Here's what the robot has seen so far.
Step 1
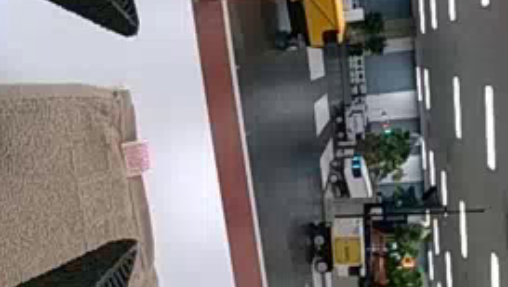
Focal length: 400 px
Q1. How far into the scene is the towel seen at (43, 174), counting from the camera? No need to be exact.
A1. 1 ft

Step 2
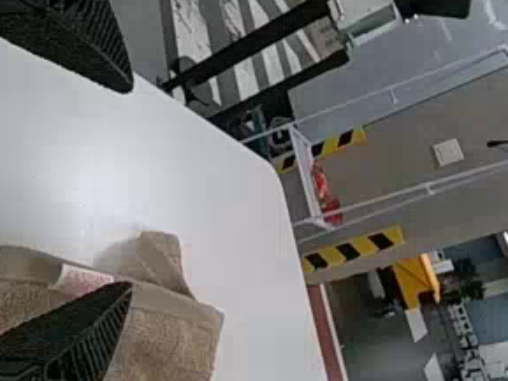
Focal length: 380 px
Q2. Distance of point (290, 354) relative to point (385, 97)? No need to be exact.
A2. 6 ft

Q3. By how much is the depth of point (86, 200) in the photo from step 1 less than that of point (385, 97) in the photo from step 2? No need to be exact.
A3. 6 ft

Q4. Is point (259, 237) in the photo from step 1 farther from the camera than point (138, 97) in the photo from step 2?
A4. yes

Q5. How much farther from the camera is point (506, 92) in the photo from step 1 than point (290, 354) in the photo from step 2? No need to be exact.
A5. 15 ft

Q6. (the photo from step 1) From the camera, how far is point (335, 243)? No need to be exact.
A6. 17 ft

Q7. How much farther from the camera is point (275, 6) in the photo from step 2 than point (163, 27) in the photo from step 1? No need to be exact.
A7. 17 ft

